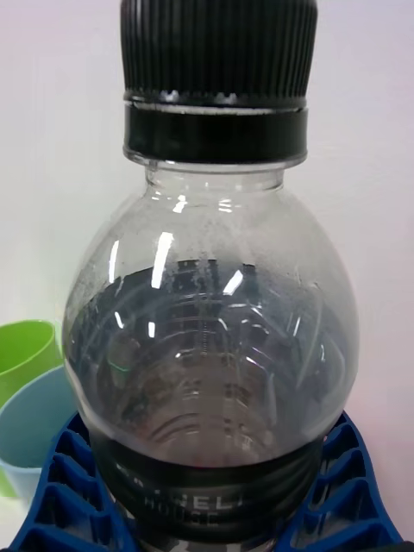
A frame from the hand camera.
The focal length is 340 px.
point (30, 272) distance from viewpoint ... 57.3cm.
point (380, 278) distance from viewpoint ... 25.6cm.
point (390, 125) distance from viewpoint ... 23.0cm.
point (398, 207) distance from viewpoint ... 23.6cm.
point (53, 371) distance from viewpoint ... 40.6cm.
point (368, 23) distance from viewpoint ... 22.9cm.
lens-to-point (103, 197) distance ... 39.7cm.
